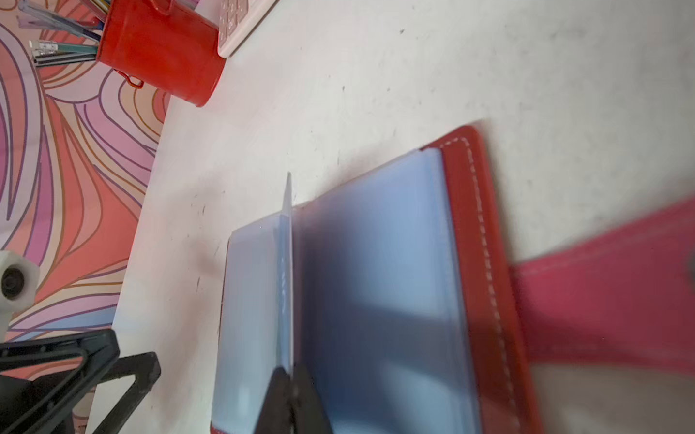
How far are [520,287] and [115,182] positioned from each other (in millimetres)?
624

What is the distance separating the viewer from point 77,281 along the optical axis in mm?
462

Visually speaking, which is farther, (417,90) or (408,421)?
(417,90)

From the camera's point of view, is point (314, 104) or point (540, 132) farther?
point (314, 104)

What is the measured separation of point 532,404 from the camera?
87 mm

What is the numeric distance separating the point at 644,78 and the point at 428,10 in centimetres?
8.0

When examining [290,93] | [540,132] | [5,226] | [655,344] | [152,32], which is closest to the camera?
[655,344]

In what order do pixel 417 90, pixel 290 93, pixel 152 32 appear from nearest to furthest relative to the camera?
pixel 417 90 → pixel 290 93 → pixel 152 32

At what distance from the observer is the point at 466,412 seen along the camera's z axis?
0.092 metres

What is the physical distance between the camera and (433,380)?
99 mm

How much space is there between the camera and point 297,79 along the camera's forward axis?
0.204 m

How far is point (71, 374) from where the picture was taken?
0.136 metres

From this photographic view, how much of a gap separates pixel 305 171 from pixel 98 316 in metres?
0.522

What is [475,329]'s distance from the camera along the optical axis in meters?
0.096

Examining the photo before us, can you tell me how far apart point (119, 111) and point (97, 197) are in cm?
15.5

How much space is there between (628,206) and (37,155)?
660 mm

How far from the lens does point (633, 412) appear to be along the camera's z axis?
7.8cm

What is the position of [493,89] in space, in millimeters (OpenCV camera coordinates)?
(45, -38, 111)

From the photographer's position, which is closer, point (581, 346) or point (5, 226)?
point (581, 346)

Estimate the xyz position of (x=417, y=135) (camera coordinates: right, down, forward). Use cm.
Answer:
(2.5, -2.9, 12.7)

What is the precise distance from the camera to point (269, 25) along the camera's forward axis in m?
0.266

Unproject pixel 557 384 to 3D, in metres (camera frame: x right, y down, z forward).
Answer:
(0.046, 0.035, 0.086)

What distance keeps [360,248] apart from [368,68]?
84 millimetres
